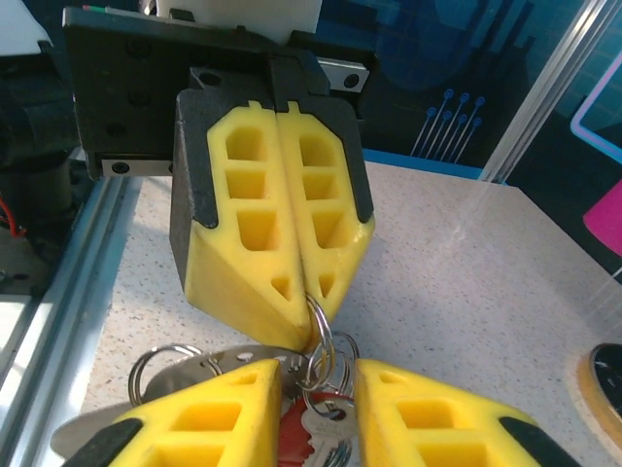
Looking through the wrist camera, do I go up or down to face the tiny red-headed metal key at <294, 416> head-on?
down
